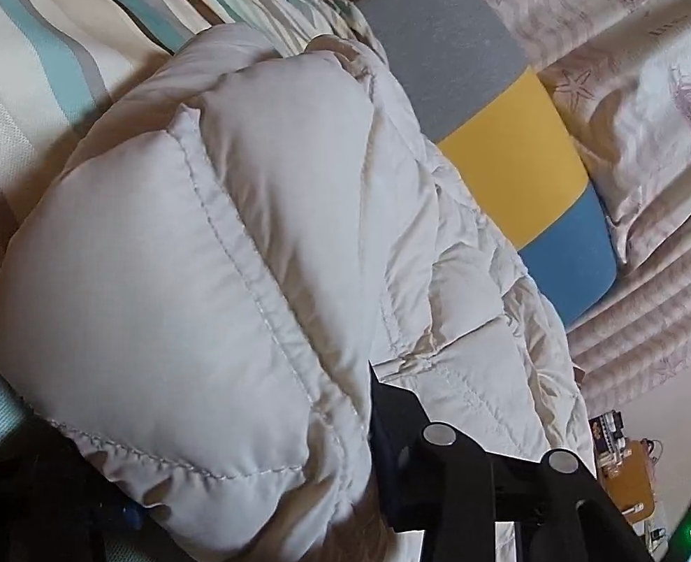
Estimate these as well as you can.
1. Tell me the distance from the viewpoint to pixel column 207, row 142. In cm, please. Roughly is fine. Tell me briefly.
The depth is 9 centimetres.
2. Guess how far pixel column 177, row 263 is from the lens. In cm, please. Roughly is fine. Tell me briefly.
I'd say 7 centimetres.
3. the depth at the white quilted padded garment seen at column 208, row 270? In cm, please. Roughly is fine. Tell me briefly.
8 centimetres, roughly.
